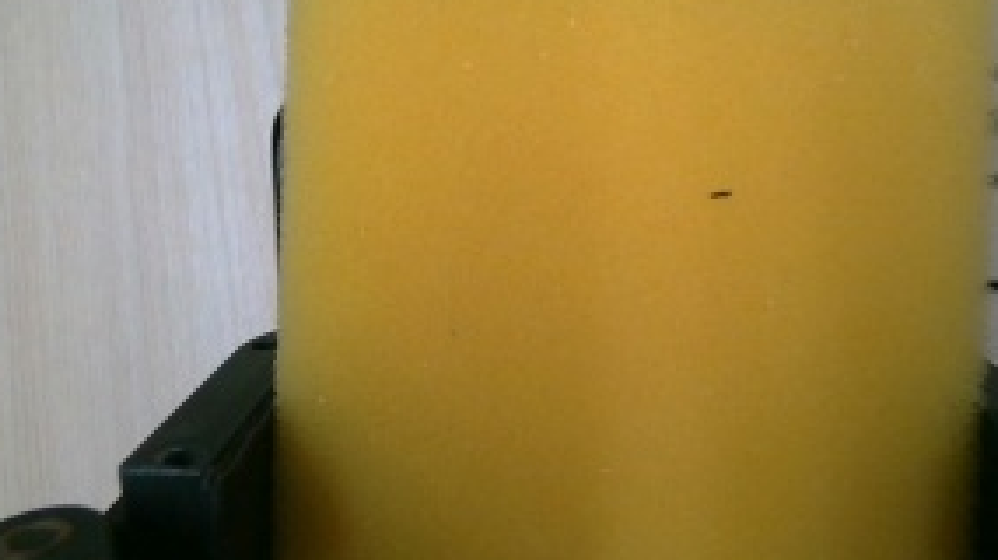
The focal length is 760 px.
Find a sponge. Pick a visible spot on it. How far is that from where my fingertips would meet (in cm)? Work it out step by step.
Where the fingertips would meet: at (580, 369), depth: about 11.2 cm
Sponge: at (639, 327), depth: about 7.5 cm
Ahead = object depth - fingertip depth = 7.5 - 11.2 = -3.7 cm
Right of the fingertips: about 0.3 cm
Down from the fingertips: about -0.7 cm
Distance = sqrt(ahead^2 + right^2 + down^2) = sqrt((-3.7)^2 + 0.3^2 + (-0.7)^2) = 3.8 cm
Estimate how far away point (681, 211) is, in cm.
7.3
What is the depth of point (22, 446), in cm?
17.3
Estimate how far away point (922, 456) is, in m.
0.08
